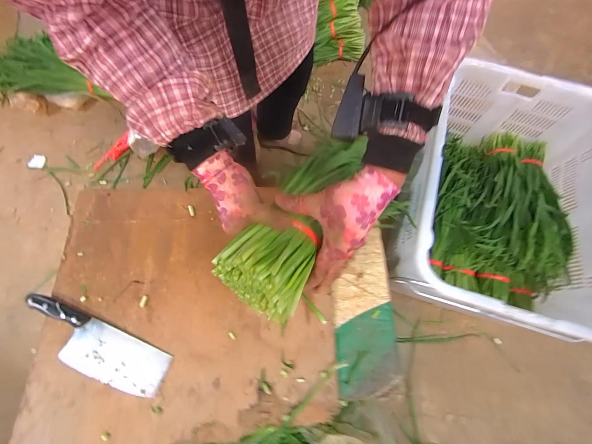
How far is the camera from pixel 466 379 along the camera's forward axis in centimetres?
81.8

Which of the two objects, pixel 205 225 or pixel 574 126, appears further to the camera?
pixel 574 126

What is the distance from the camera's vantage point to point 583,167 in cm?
74.2

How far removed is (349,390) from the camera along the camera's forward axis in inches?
18.23

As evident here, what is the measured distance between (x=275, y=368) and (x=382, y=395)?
195mm

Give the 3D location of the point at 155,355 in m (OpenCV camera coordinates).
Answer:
(-0.246, 0.233, 0.468)

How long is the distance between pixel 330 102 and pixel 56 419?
1209 mm

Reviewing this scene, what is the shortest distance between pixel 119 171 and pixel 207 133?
2.945 ft

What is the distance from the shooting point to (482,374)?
32.28 inches

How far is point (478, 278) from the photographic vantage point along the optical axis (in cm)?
75.9

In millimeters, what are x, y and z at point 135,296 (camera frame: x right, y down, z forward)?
(-301, 140, 503)

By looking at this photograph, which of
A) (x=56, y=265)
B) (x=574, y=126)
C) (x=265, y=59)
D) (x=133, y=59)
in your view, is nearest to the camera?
(x=133, y=59)

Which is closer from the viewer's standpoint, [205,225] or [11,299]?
[205,225]

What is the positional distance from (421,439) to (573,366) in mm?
580

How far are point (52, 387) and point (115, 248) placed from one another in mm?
245

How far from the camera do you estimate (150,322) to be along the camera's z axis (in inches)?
19.18

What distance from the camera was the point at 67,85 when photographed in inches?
42.41

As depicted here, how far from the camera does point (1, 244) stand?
3.006 feet

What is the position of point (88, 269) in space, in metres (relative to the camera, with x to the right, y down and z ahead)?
(-0.401, 0.092, 0.517)

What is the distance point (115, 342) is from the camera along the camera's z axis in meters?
0.469

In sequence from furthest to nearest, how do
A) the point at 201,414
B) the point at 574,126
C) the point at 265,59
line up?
the point at 574,126
the point at 265,59
the point at 201,414

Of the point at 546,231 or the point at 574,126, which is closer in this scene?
the point at 546,231

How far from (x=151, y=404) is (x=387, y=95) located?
57.3cm
